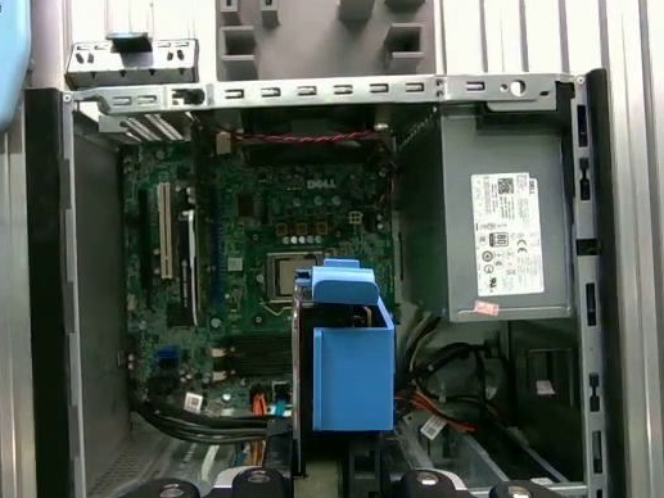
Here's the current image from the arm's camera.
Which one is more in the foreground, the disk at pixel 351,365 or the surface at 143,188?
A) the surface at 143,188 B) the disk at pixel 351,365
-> B)
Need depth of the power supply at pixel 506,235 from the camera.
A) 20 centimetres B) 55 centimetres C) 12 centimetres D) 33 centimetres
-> D)
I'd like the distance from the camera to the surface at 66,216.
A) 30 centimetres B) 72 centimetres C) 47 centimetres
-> A)
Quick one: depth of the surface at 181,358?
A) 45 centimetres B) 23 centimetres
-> A)
